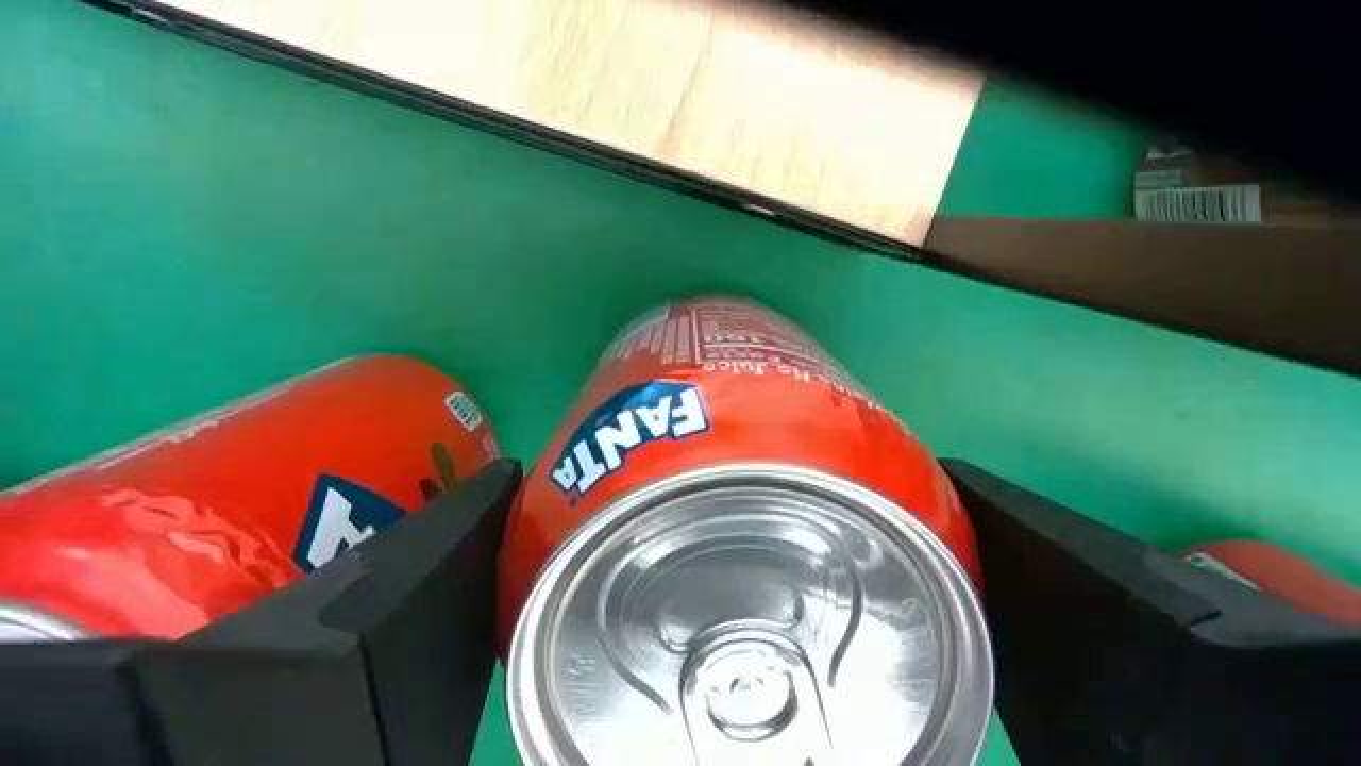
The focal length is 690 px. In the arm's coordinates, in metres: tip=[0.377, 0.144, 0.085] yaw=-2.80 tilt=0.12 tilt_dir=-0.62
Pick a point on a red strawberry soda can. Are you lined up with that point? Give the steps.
Red strawberry soda can: at (743, 575)
Going straight down, the gripper lands at: (742, 500)
Offset right in the picture ≈ -0.001 m
Offset up in the picture ≈ 0.007 m (measured parallel to the ground, though from here the point appears below the landing spot)
Picture right, in the arm's axes = (cos(yaw), sin(yaw)) = (cos(-2.80), sin(-2.80)) = (-0.942, -0.335)
Picture up, in the arm's axes = (-sin(yaw), cos(yaw)) = (0.335, -0.942)
Move = offset right × picture right + offset up × picture up = -0.001 × (-0.942, -0.335) + 0.007 × (0.335, -0.942) = (0.003, -0.006) m
Goal = tip + move = (0.377, 0.144) + (0.003, -0.006) = (0.380, 0.138) m
Length of the move = √(0.003² + (-0.006)²) = 0.007 m
Lined up (within 0.02 m)? 0.007 < 0.02, so yes
